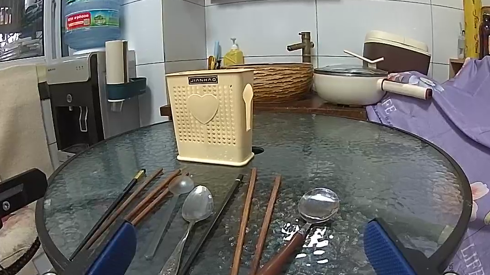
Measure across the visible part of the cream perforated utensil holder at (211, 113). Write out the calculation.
Physical span ~ 15.8 cm
Edge pixels: (209, 70), (212, 163)
Span in the image = sqrt((212 - 209)**2 + (163 - 70)**2) = 93 px
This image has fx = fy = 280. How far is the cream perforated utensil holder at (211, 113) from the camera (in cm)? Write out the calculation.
Distance = focal length * physical span / span in the image = 280 * 15.8 / 93 = 47.6 cm
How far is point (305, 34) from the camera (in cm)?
122.1
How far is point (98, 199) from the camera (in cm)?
35.6
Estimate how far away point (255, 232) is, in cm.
28.5
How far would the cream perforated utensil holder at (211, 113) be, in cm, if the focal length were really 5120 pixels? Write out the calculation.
Distance = focal length * physical span / span in the image = 5120 * 15.8 / 93 = 869.8 cm
